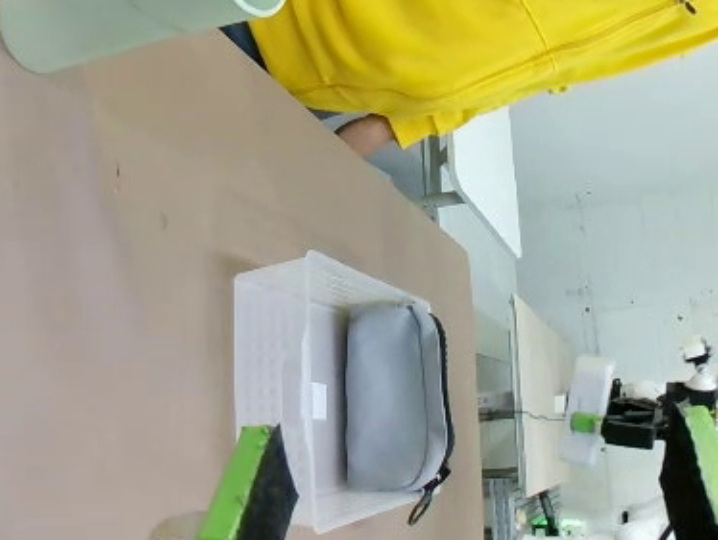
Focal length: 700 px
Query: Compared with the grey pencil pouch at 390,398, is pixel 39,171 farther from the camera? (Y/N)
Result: N
